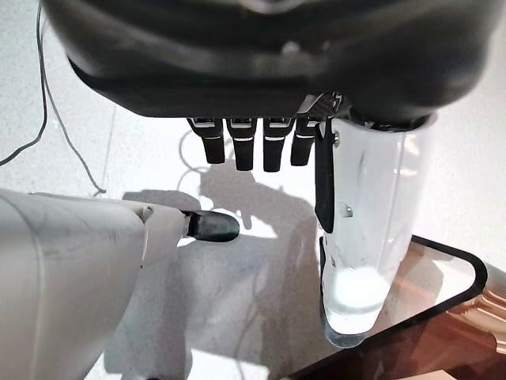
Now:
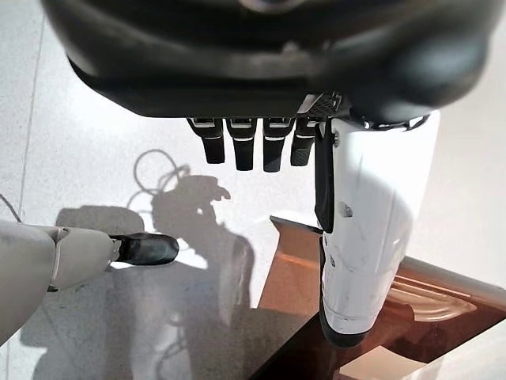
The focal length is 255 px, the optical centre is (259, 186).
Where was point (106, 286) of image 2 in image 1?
[170, 255]
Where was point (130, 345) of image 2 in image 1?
[187, 313]
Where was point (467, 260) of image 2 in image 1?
out of view
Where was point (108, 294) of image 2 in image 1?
[172, 262]
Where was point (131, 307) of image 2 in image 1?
[191, 278]
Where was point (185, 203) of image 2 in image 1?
[249, 184]
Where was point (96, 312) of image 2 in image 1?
[160, 277]
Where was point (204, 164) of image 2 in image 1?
hidden
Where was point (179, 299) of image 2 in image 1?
[234, 278]
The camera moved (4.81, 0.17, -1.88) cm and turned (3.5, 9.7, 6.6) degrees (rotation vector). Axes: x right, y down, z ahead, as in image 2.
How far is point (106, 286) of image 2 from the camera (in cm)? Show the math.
In image 1: (170, 255)
Lens distortion: small
With the camera's turn undone = (170, 255) rotated by (-3.5, -9.7, -6.6) degrees = (126, 292)
Disparity in x = 126 - 106 = 20 px
Pixels from centre = 126 - 259 = -133 px
Depth = (focal length × move right - pixels from centre × move ahead) / disparity = (255 × 4.81 - (-133) × (-1.88)) / 20 = (1226.55 - 250.04) / 20 = 976.51 / 20 = 48.8 cm
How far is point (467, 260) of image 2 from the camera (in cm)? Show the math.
In image 1: out of view, so can't triangulate
Depth by eye ≈ 78.2 cm
